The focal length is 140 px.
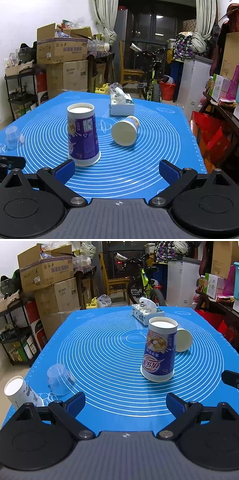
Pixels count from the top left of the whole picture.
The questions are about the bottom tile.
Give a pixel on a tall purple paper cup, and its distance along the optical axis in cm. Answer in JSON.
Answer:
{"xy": [158, 351], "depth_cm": 24.9}

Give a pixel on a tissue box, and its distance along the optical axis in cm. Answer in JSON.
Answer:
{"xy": [145, 312], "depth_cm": 47.8}

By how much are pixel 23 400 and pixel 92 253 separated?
2.002 m

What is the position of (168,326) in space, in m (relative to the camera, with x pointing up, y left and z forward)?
(0.060, -0.086, 0.227)

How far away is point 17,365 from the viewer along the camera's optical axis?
107.6 centimetres

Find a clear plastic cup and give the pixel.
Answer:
(60, 381)

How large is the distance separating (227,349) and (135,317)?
0.388 m

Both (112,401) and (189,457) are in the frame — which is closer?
(189,457)

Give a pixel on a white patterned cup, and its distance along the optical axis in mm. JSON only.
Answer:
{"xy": [20, 393], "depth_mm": 195}

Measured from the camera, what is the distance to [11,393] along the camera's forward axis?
18.4 centimetres

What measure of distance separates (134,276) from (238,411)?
1723 mm

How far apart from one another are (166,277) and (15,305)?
204.7 centimetres

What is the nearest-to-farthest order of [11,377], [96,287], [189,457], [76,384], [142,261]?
[189,457] → [76,384] → [11,377] → [142,261] → [96,287]

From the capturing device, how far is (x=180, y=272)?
123.9 cm

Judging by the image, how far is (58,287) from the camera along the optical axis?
35.69 inches

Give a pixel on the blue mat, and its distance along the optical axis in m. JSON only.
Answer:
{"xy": [108, 355], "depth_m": 0.376}

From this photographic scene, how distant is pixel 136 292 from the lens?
4.157 ft

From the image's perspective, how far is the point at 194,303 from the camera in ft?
4.134

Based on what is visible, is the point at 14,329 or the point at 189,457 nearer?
the point at 189,457

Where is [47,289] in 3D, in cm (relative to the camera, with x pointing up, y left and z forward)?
(55.6, 56.9, 86.3)

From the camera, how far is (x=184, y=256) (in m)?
1.522

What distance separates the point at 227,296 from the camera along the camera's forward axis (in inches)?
28.31
